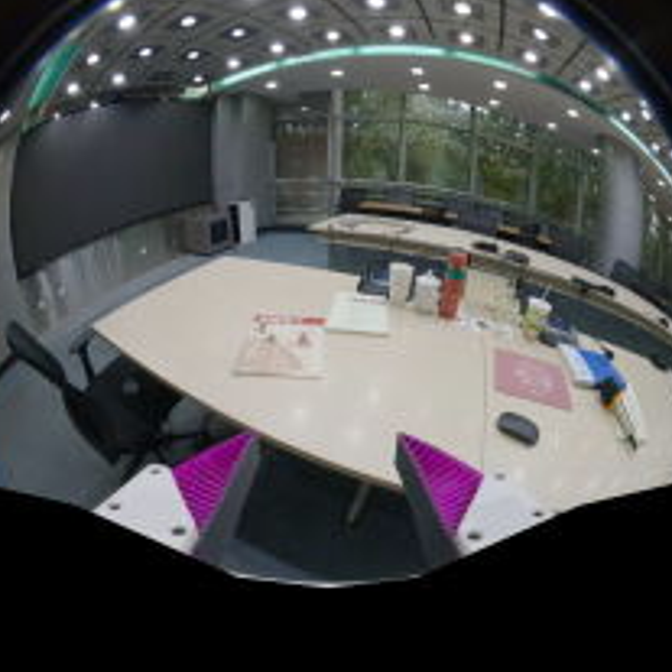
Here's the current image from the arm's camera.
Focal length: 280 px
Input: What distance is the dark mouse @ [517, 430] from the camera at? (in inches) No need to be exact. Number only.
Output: 19
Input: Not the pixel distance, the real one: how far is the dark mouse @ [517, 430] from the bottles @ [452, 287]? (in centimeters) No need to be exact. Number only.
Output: 52
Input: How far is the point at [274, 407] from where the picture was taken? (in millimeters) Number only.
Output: 568
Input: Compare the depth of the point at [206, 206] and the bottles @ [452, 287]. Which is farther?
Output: point at [206, 206]
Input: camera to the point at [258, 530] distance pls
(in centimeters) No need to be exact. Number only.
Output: 96
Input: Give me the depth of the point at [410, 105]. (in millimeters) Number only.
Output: 3708
